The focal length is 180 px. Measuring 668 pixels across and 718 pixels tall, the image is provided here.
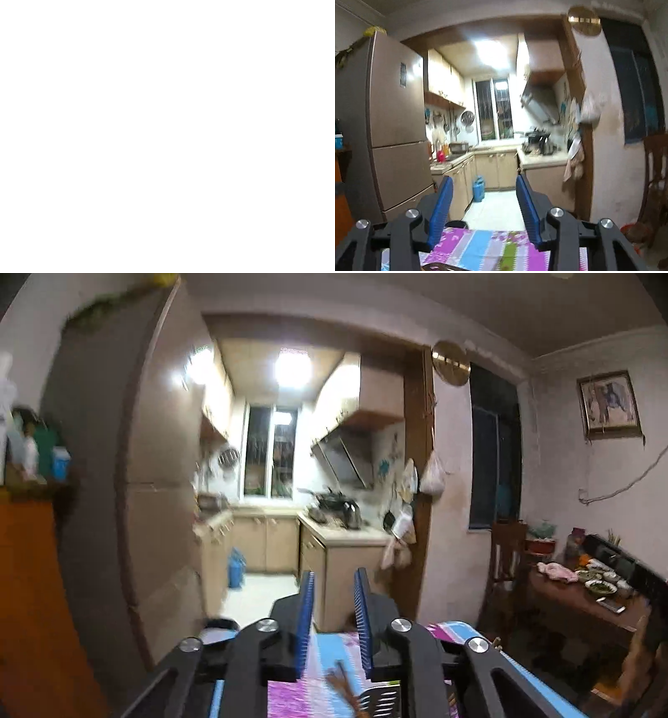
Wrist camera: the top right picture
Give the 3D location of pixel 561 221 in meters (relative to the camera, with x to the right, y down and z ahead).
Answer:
(0.027, 0.038, 0.068)

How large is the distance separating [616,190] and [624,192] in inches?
4.67

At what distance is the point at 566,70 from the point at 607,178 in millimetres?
1068

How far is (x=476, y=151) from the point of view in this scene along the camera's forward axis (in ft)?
10.27

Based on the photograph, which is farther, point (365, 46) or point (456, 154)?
point (456, 154)

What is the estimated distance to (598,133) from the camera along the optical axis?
4.216ft

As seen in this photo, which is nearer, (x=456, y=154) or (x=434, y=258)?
(x=434, y=258)

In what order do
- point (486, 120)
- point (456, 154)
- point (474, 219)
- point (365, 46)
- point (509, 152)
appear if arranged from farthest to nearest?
point (486, 120) > point (509, 152) > point (456, 154) > point (474, 219) > point (365, 46)

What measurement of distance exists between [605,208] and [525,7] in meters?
1.99

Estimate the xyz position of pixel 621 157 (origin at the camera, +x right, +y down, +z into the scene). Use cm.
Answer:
(107.9, 19.3, 128.4)

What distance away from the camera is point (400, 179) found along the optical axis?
35.28 inches

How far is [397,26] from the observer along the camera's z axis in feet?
4.43

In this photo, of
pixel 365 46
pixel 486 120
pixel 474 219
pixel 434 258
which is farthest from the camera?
pixel 486 120

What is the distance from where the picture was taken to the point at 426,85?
71.60 inches

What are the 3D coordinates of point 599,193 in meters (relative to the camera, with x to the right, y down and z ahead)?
(0.875, 0.493, 1.297)

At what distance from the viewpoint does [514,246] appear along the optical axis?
511 mm

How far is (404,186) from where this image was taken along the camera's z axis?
0.92 m

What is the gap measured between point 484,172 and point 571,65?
2.35 meters

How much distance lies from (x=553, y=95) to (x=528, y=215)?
2.31 metres

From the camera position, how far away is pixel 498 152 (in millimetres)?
3090

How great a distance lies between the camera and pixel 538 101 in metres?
2.22

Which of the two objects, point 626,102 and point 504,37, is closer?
point 626,102

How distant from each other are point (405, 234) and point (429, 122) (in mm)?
2722
